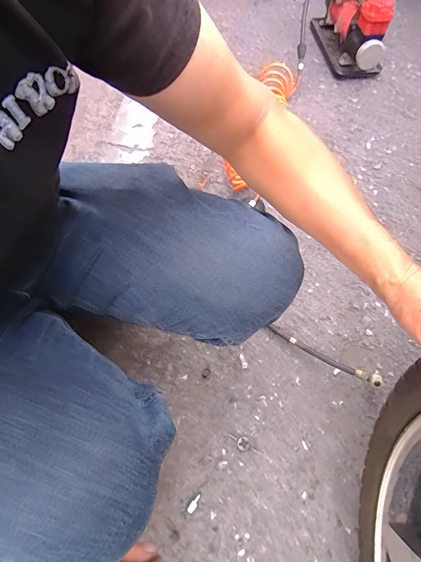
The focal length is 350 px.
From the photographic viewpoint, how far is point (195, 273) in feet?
1.10

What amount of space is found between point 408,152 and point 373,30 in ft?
1.01

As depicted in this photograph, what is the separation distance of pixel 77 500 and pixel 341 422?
1.527ft

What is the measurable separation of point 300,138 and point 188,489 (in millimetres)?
510

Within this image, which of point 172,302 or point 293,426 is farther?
point 293,426

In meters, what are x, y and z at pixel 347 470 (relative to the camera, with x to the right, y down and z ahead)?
(0.212, 0.293, 0.525)

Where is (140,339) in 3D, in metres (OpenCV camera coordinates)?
(-0.129, 0.109, 0.653)

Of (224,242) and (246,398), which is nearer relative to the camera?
(224,242)

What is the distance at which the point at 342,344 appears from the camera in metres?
0.62

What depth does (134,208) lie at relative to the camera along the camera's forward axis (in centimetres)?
36.8

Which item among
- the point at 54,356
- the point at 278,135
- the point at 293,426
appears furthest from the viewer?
the point at 293,426

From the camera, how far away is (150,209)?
0.36m

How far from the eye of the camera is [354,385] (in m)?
0.59

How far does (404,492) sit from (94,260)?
1.340 feet

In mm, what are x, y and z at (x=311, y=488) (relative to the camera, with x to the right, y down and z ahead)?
(153, 314, 516)

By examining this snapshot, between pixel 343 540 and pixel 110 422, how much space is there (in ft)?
1.45

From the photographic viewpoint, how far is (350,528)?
488mm

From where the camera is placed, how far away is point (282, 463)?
1.751ft

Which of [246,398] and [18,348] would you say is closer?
[18,348]

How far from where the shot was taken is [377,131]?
870 millimetres

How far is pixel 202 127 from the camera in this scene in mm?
331

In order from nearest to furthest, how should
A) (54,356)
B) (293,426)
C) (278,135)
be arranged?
(54,356), (278,135), (293,426)

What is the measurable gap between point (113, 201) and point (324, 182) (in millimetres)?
219
